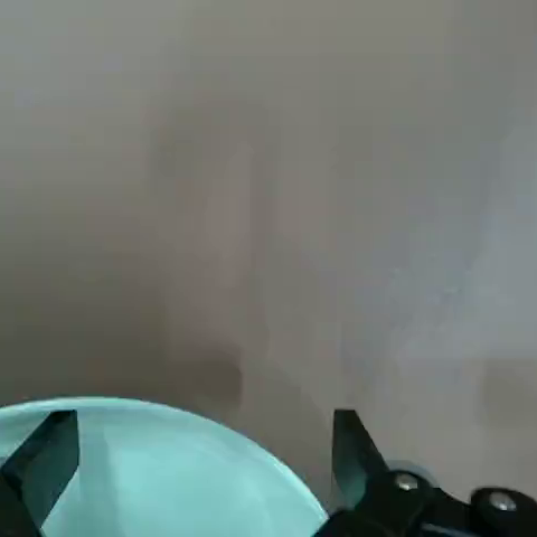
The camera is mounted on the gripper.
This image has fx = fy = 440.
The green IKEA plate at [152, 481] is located 3.0 cm from the end effector's fingertips.
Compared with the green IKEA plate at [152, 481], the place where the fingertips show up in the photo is higher.
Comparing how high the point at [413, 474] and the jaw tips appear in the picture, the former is lower.
